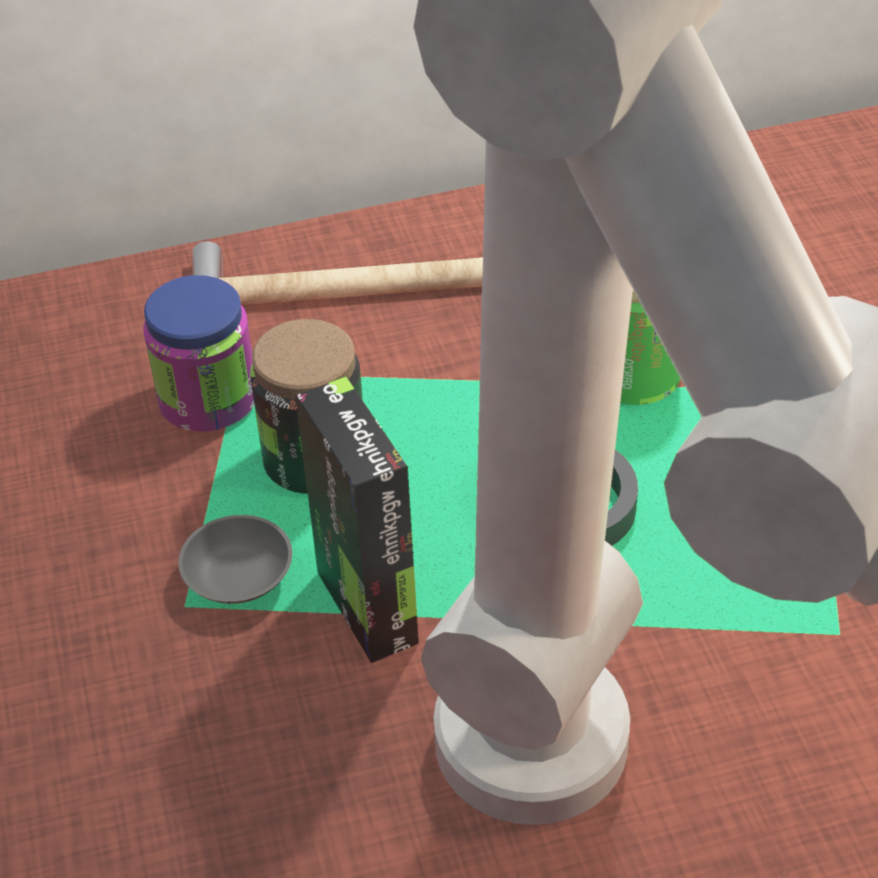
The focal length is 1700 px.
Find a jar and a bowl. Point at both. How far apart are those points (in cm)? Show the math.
Jar: pixel (199, 352), depth ≈ 130.5 cm
Bowl: pixel (235, 558), depth ≈ 126.9 cm
Gap across the image ≈ 15.9 cm
Depth gap = 130.5 − 126.9 = 3.6 cm
Distance = √(gap across the image² + depth gap²) = √(15.9² + 3.6²) = 16.3 cm
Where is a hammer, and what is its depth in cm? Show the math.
Position in the image: (340, 278)
Edge pixels: (192, 271), (470, 287)
Apparent size = √((470 − 192)² + (287 − 271)²) = 278 px
Physical size ≈ 24.2 cm
Distance = focal length × physical size / apparent size = 1700 × 24.2 / 278 = 148.0 cm
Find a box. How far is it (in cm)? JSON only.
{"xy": [359, 517], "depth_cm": 109.2}
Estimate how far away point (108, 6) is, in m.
1.594
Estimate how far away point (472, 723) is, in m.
1.067
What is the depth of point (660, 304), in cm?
75.3
